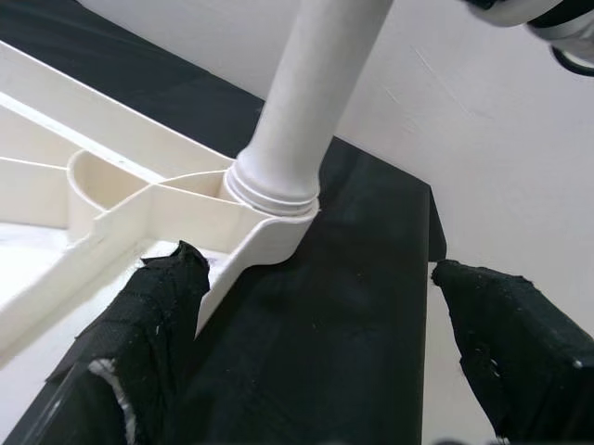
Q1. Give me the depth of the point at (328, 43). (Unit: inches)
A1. ~7.5 inches

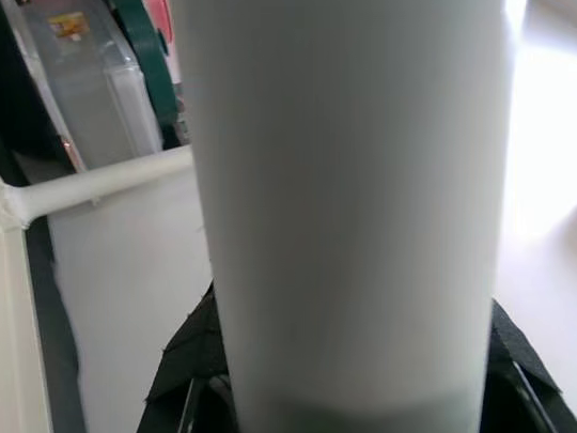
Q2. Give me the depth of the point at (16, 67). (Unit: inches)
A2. ~24.7 inches

